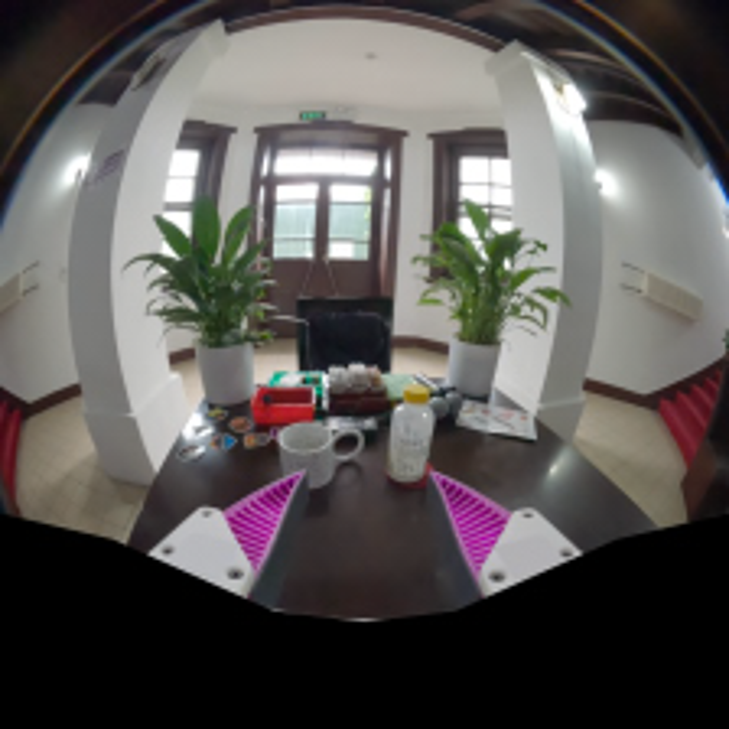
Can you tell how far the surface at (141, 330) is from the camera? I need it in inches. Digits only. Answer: 42.6
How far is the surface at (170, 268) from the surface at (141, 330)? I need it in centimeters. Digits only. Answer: 102.4
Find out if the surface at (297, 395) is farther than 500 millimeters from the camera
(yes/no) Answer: yes
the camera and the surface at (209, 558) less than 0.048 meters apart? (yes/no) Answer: no
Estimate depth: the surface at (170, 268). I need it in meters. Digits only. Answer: 0.404
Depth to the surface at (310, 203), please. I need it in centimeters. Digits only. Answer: 327.7
